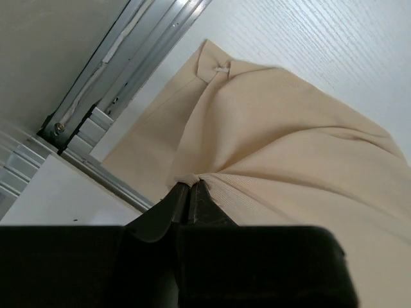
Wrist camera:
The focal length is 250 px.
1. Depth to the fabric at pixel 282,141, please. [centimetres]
25
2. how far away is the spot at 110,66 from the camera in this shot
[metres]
0.30
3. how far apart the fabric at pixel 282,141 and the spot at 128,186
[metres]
0.20
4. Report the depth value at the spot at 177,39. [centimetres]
25
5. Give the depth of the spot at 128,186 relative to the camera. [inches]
13
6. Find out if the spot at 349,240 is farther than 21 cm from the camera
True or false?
true
